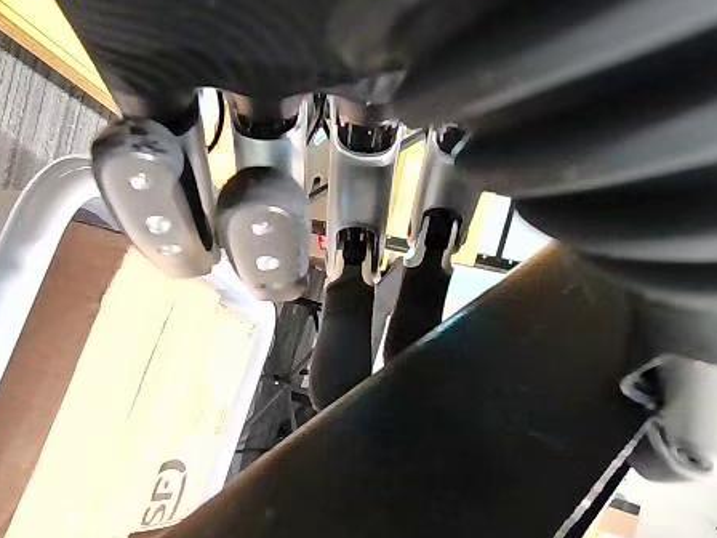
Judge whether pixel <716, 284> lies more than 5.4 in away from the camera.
No
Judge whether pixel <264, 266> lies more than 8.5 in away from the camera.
No
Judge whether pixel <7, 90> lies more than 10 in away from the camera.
Yes
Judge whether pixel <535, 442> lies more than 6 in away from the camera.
No
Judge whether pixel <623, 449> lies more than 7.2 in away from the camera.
No
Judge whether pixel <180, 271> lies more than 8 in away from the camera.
No
